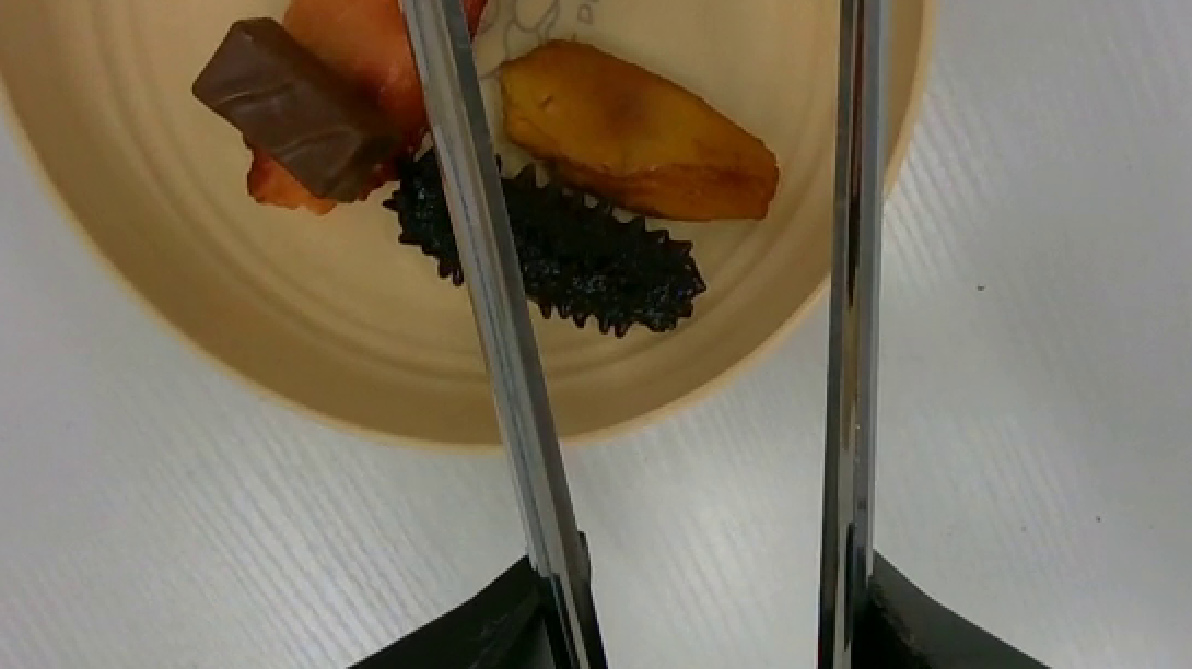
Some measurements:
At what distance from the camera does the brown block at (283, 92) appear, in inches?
about 6.6 in

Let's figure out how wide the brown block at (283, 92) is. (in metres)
about 0.022 m

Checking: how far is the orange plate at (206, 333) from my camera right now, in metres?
about 0.192 m

